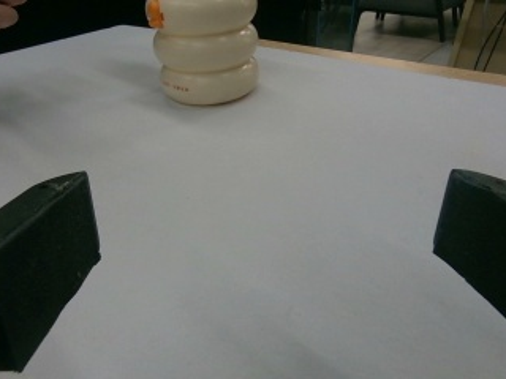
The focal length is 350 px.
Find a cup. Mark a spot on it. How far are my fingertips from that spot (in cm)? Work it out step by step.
Where the fingertips would meet: at (268, 209), depth: about 11.2 cm
Cup: at (204, 54), depth: about 30.4 cm
Ahead = object depth - fingertip depth = 30.4 - 11.2 = 19.2 cm
Right of the fingertips: about -4.1 cm
Down from the fingertips: about -12.6 cm
Distance = sqrt(ahead^2 + right^2 + down^2) = sqrt(19.2^2 + (-4.1)^2 + (-12.6)^2) = 23.3 cm
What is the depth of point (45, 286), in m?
0.069
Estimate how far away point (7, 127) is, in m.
0.326
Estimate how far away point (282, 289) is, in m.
0.162
